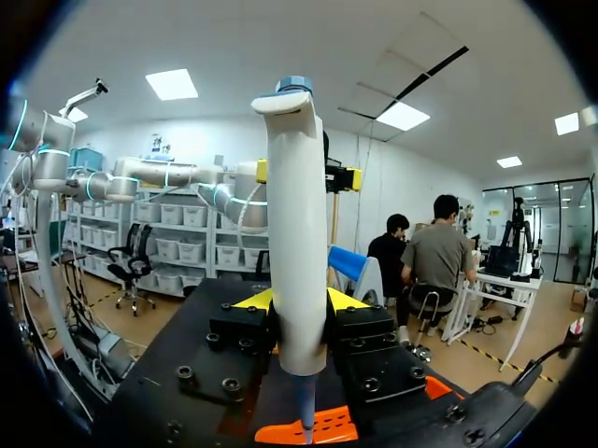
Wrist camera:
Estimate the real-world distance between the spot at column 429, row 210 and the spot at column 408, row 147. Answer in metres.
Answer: 1.32 metres
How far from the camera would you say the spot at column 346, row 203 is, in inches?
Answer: 116 inches
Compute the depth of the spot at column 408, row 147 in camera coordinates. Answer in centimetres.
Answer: 319 centimetres
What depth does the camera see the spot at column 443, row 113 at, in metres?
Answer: 1.84 metres
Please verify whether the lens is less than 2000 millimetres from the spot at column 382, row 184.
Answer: nope
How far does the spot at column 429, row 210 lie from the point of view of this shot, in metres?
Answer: 3.37 metres
